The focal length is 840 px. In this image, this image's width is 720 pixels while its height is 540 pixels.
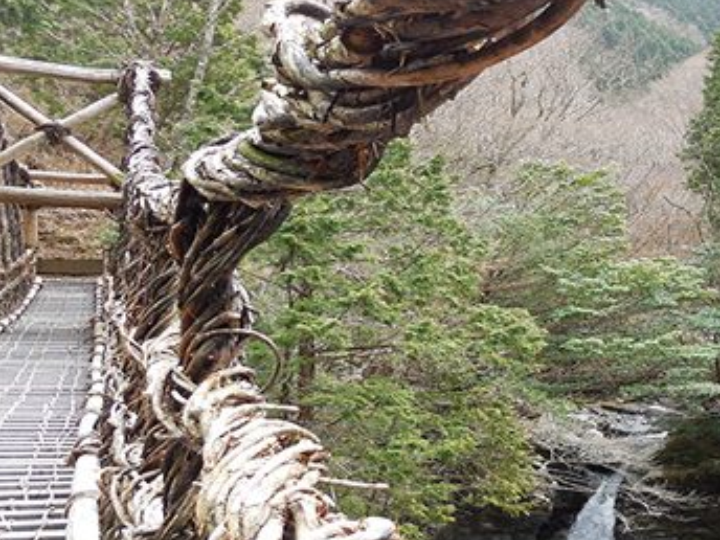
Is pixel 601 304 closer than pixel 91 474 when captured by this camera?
No

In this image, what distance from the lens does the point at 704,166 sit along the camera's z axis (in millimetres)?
12504

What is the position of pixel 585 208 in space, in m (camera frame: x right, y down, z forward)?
(2.88, -0.80, 10.54)

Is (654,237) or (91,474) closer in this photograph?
(91,474)

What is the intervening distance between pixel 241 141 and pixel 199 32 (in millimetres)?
12501

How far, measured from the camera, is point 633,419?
38.3 ft

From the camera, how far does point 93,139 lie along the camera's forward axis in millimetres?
17864

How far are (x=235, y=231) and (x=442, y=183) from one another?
21.3ft

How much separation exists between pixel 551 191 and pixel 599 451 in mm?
3389

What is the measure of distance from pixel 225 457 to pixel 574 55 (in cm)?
1799

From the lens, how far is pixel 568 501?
36.5 ft

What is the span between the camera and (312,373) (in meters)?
7.49

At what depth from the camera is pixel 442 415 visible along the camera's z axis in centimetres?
796

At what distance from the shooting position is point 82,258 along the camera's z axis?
15657 mm

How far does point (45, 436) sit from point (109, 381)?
0.55m

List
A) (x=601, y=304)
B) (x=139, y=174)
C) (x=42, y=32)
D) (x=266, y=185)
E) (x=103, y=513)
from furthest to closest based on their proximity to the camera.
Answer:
(x=42, y=32) → (x=601, y=304) → (x=139, y=174) → (x=103, y=513) → (x=266, y=185)

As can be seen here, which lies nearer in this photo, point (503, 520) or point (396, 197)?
point (396, 197)

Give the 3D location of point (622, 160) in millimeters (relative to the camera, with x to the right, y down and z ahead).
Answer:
(5763, -2432, 17967)

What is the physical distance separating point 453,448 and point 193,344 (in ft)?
19.7

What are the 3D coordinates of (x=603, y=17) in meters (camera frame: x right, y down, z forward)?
(6.28, -6.51, 21.27)

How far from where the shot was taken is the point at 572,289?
9719 millimetres

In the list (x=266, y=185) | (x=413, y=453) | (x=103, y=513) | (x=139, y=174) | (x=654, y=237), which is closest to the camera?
(x=266, y=185)

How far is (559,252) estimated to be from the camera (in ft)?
33.7
